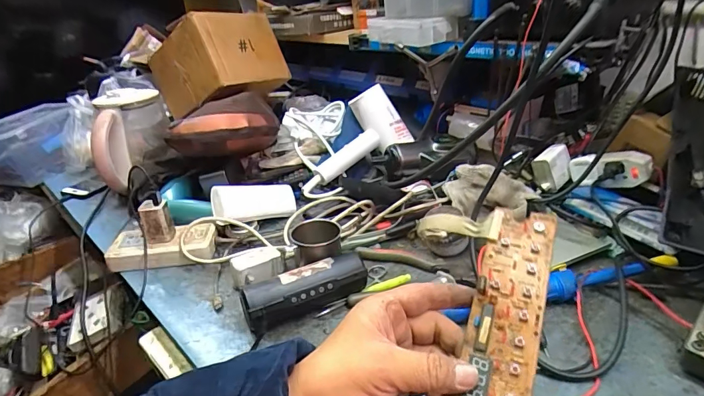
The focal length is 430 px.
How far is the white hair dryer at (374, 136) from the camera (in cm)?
77.4
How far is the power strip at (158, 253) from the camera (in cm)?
64.4
